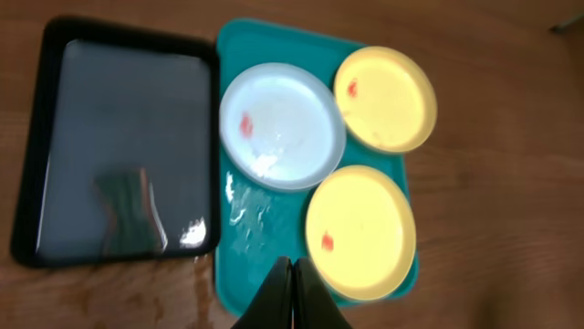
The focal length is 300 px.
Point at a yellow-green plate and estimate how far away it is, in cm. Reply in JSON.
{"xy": [384, 91], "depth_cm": 51.3}
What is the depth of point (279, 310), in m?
0.06
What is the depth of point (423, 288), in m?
0.46
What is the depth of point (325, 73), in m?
0.49
